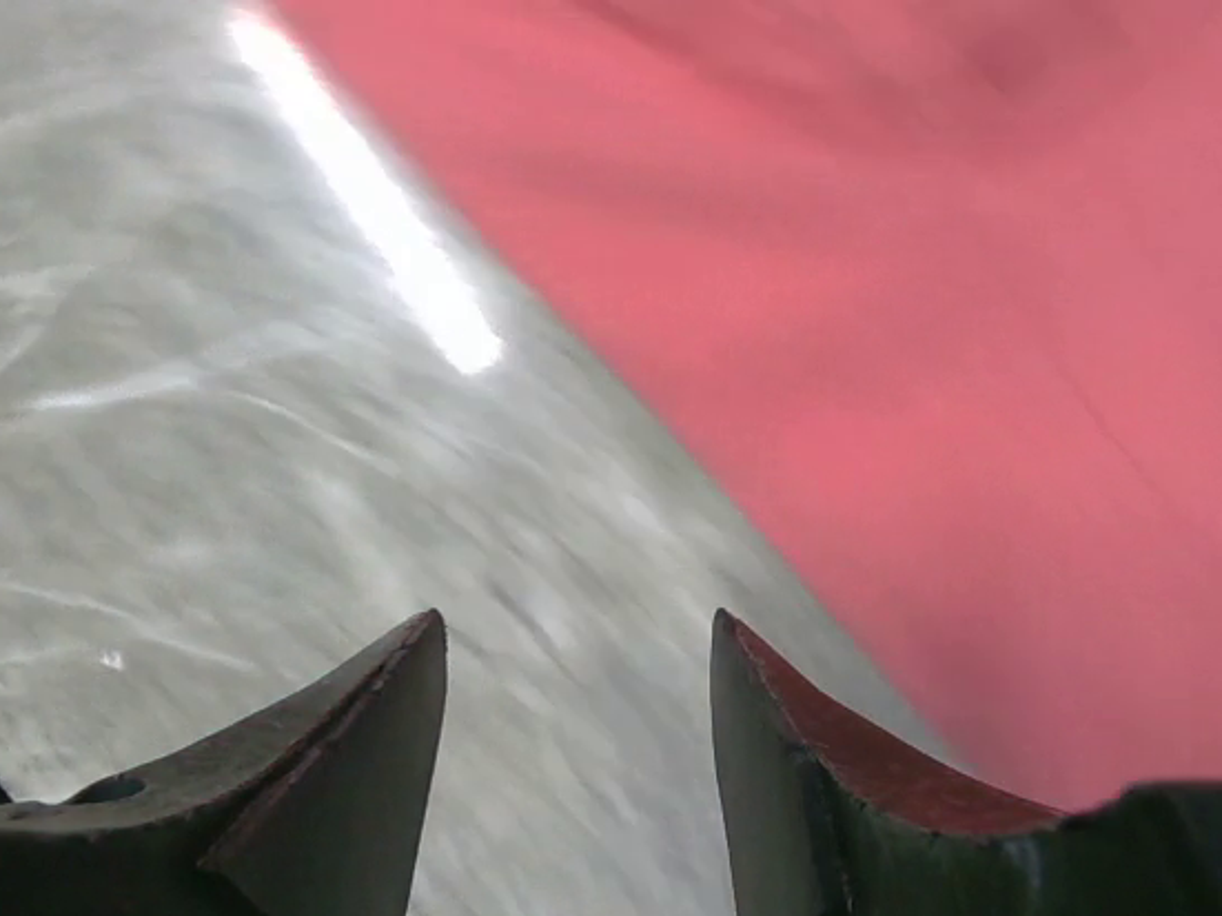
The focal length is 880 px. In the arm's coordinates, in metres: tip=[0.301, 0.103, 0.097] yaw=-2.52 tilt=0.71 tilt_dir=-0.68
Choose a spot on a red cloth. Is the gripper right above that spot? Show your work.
Red cloth: pixel (950, 278)
Spot straight below the gripper: (661, 535)
Error right in the picture ≈ 0.067 m
Error up in the picture ≈ 0.064 m
Picture right, in the arm's axes = (cos(yaw), sin(yaw)) = (cos(-2.52), sin(-2.52)) = (-0.813, -0.582)
Picture up, in the arm's axes = (-sin(yaw), cos(yaw)) = (0.582, -0.813)
Move = error right × picture right + error up × picture up = 0.067 × (-0.813, -0.582) + 0.064 × (0.582, -0.813) = (-0.017, -0.091) m
Target = tip + move = (0.301, 0.103) + (-0.017, -0.091) = (0.284, 0.012) m
Distance to move = √((-0.017)² + (-0.091)²) = 0.093 m
Lined up (within 0.02 m)? 0.093 ≥ 0.02, so no
